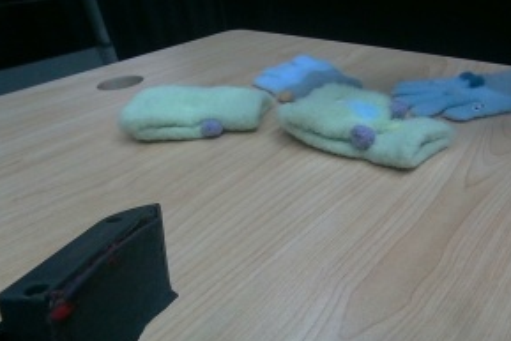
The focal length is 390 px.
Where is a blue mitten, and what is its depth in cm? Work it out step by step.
Location: (301, 75)
Edges: (257, 86), (337, 69)
Span in pixels = √((337 − 257)² + (86 − 69)²) = 82 px
Physical span ≈ 8.0 cm
Depth = focal length × physical span / span in pixels = 390 × 8.0 / 82 = 38.0 cm
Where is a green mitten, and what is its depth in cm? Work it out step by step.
Location: (170, 113)
Edges: (121, 113), (262, 113)
Span in pixels = 262 − 121 = 141 px
Physical span ≈ 10.7 cm
Depth = focal length × physical span / span in pixels = 390 × 10.7 / 141 = 29.6 cm
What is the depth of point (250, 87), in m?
0.39
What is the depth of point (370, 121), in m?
0.26
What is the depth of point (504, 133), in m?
0.28
